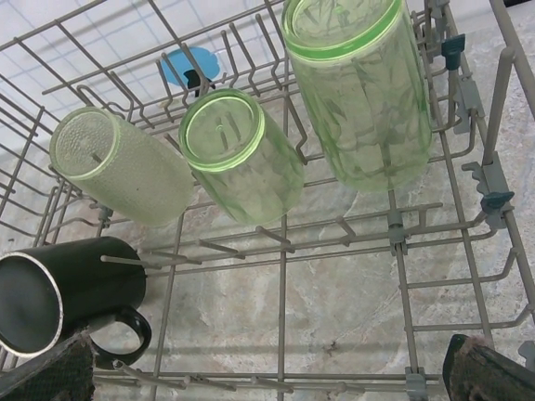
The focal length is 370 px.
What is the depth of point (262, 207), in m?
0.290
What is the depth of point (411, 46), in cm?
18.4
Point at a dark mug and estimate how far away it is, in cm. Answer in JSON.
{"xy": [52, 292], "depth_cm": 25.7}
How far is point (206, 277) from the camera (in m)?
0.357
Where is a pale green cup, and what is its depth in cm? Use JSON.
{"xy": [122, 165], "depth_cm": 26.8}
